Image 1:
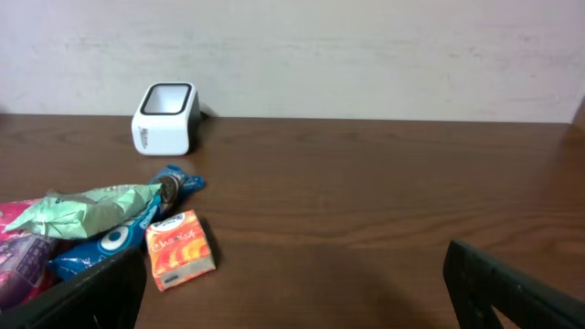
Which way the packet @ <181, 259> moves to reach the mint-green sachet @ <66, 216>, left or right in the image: left.
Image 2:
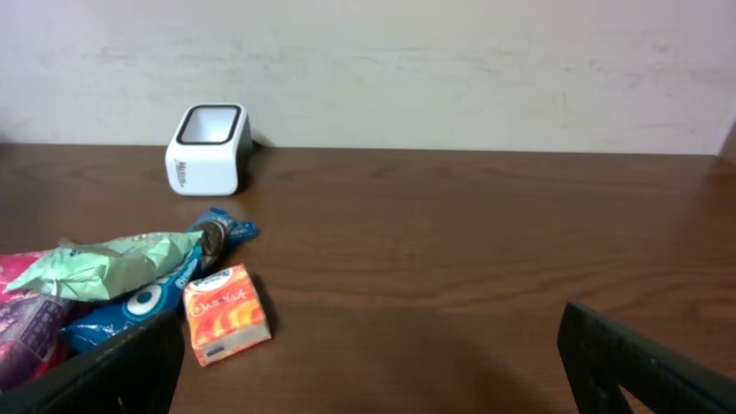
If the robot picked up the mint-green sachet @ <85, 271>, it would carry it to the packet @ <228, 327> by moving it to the right in the frame.
